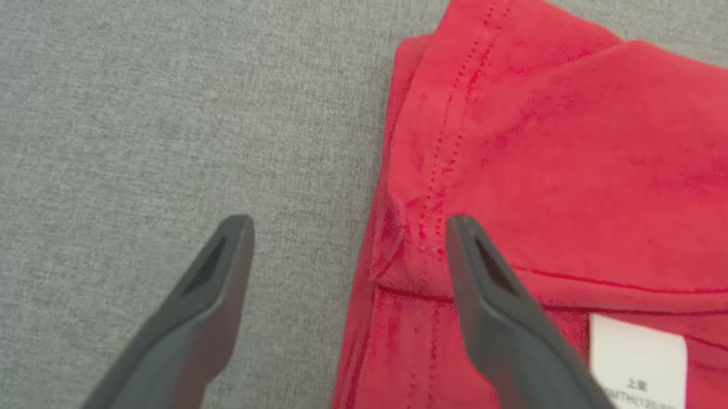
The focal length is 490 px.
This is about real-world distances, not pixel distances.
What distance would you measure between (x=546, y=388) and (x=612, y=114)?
0.343 feet

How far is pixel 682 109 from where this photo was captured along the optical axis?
149 millimetres

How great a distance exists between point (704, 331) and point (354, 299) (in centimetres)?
9.4

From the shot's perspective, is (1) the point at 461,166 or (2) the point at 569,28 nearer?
(1) the point at 461,166

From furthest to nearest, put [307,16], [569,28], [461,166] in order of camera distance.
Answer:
[307,16] → [569,28] → [461,166]

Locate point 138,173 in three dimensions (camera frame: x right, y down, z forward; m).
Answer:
(-0.072, -0.010, 0.151)

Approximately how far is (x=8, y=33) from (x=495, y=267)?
0.622 feet

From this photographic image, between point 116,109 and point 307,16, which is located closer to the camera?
point 116,109

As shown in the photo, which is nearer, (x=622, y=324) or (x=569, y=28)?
(x=622, y=324)

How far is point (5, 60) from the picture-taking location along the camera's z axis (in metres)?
0.164

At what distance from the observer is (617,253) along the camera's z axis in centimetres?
13.5

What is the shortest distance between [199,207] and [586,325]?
116mm

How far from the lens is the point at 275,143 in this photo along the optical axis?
0.159 meters

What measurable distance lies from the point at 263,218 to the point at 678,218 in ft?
0.397

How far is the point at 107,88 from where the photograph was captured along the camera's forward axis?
0.162 meters

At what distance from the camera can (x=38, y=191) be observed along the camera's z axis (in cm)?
14.6

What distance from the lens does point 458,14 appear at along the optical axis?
152 mm

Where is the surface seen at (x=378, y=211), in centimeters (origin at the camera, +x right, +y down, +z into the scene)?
(0.4, 0.2, 13.3)

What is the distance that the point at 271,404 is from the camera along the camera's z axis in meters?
0.134

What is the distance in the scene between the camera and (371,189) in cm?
15.6

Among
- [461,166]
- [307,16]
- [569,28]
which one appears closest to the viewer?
[461,166]

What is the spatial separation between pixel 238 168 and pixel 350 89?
0.048 m

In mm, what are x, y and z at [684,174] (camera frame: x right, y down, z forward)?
(94, -9, 147)
